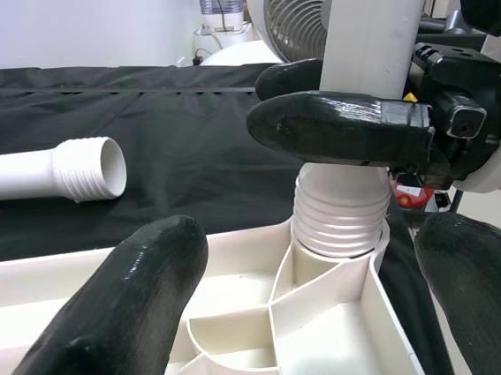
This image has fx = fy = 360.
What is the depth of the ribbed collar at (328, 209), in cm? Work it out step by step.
Actual size ≈ 4.9 cm
Edges: (294, 207), (386, 214)
Size in pixels = sqrt((386 - 294)^2 + (214 - 207)^2) = 92 px
Distance from the camera = focal length * actual size / size in pixels = 360 * 4.9 / 92 = 19.2 cm
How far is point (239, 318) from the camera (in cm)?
17.4
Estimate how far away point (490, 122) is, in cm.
13.4
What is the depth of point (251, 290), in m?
0.21
